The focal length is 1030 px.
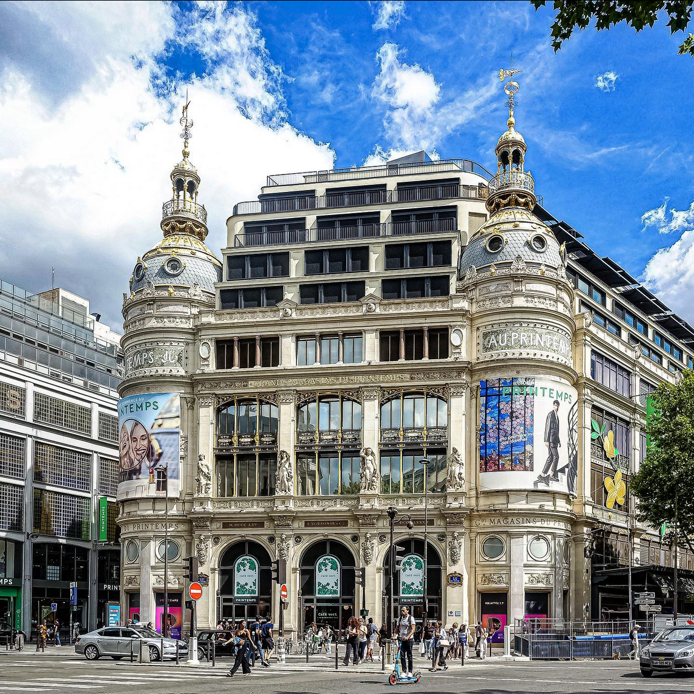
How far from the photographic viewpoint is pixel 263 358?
78.4 metres

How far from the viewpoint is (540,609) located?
70188 mm

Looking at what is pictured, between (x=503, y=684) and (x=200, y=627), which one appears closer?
(x=503, y=684)

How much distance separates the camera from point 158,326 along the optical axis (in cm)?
7981

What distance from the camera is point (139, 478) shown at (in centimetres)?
7700

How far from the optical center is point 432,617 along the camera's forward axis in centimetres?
7162

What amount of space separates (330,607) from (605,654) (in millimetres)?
22312

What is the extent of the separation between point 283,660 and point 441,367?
90.2ft

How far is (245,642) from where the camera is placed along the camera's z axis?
40.5m

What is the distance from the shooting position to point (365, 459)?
73.4 metres

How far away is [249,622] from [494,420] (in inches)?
888

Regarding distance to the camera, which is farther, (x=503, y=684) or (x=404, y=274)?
(x=404, y=274)

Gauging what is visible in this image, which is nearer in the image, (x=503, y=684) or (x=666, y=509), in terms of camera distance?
(x=503, y=684)

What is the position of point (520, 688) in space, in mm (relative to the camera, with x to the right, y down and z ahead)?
(5529, 10893, 32812)

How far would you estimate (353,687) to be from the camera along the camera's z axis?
34.7 meters

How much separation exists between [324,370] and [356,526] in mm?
11554

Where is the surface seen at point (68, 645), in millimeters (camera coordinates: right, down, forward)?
(-20854, 22303, 77000)

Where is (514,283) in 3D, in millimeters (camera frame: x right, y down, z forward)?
(12033, -4591, 74000)

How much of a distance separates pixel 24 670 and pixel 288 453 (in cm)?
3448

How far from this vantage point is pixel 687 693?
3022cm

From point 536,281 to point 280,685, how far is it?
45591mm
